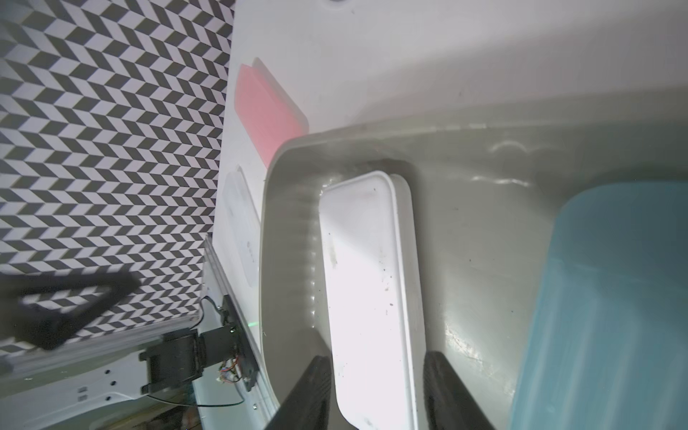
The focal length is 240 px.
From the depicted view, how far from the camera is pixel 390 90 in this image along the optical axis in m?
0.20

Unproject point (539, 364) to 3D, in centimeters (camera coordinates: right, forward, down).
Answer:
(9.9, 13.1, 7.2)

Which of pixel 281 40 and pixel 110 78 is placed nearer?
pixel 281 40

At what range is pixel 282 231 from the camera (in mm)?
270

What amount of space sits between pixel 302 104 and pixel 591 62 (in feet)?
0.84

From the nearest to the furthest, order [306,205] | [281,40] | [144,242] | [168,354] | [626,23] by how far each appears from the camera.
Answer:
[626,23] < [306,205] < [281,40] < [168,354] < [144,242]

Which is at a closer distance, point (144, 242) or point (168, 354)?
point (168, 354)

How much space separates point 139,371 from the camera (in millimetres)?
376

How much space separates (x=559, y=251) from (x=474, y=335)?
72 millimetres

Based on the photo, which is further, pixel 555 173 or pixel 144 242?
pixel 144 242

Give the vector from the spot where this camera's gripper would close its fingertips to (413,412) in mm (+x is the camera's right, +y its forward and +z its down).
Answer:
(33, 67, 68)

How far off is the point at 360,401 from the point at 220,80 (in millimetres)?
588

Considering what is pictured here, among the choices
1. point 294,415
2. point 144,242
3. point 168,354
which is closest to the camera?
point 294,415

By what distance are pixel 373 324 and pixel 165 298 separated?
789 millimetres

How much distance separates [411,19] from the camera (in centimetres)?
18.8

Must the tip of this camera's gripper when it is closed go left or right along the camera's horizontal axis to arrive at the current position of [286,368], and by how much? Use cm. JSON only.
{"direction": "left", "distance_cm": 8.5}

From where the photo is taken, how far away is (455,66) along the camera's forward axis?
0.17m

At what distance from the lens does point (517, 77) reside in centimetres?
14.1

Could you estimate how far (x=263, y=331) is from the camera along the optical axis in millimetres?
275

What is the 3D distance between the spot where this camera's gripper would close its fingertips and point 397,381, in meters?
0.09

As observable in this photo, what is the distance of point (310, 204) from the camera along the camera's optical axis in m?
0.27

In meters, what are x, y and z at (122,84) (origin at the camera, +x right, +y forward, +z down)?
(-0.421, 0.431, -0.230)

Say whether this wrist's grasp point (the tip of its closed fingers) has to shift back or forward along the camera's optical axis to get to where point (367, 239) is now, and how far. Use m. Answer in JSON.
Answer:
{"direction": "forward", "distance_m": 0.089}

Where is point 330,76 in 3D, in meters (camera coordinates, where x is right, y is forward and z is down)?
(-0.027, 0.254, -0.144)

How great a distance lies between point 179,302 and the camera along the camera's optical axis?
0.74m

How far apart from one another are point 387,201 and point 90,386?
0.49m

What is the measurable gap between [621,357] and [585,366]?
1.6cm
